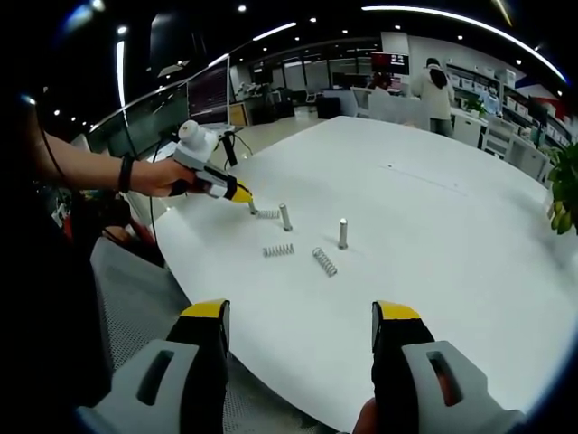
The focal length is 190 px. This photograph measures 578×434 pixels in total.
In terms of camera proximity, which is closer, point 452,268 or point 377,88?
point 452,268

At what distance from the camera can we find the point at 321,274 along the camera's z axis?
0.935 ft

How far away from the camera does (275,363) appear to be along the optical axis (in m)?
0.19

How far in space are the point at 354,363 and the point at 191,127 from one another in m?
0.40

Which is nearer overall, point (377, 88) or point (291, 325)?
point (291, 325)

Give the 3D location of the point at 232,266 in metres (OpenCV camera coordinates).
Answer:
(-0.113, 0.080, 0.320)

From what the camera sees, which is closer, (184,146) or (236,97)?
(184,146)

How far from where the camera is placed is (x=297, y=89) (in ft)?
15.26

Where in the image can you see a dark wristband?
(125, 172)

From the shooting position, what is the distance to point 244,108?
4.23 metres

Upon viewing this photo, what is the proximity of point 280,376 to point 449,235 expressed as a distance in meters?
0.38

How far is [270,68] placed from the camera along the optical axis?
14.072 ft

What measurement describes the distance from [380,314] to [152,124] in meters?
6.31

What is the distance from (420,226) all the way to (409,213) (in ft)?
0.13

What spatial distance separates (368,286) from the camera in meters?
0.26

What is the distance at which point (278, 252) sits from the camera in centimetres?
32.9

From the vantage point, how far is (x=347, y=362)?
0.589 ft

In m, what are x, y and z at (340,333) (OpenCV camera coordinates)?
(0.057, 0.144, 0.211)
